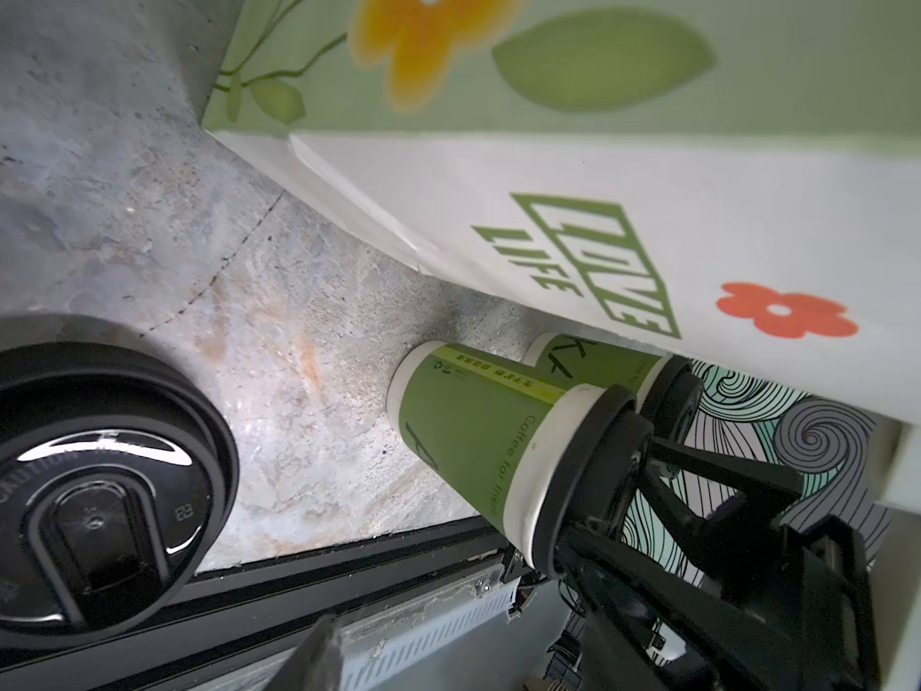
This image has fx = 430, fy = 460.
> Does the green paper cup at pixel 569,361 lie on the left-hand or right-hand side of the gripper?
right
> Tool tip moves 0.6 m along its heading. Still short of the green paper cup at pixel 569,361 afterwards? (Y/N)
N.
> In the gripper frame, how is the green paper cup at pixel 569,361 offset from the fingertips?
Right: 0.079 m / down: 0.043 m / forward: 0.236 m.
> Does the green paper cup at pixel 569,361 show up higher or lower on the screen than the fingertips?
Higher.
